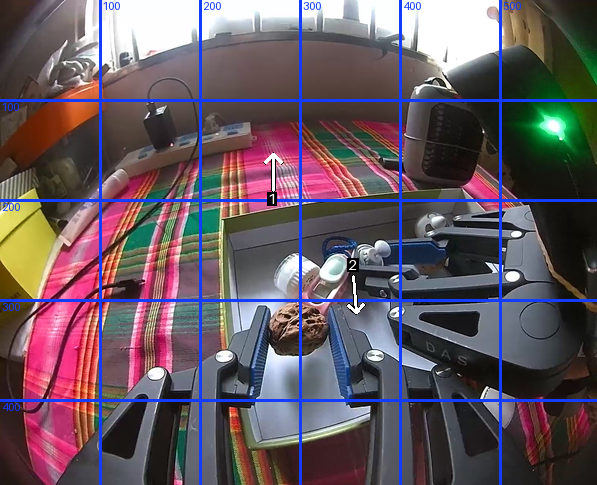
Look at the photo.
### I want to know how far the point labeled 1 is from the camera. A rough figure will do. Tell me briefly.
Looks like 32 cm.

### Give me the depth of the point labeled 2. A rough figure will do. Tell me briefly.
Its depth is about 15 cm.

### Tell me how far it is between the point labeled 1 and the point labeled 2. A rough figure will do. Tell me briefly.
26 cm or so.

